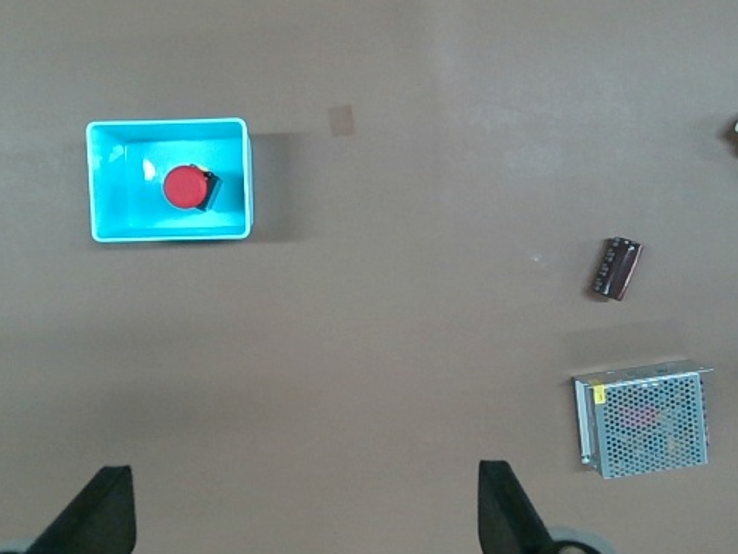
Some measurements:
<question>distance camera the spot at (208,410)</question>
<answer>612mm.</answer>
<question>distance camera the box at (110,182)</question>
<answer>544mm.</answer>
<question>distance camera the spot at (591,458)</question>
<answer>629mm.</answer>
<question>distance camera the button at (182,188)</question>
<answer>508mm.</answer>
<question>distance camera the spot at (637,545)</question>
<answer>656mm.</answer>
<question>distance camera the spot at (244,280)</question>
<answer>599mm.</answer>
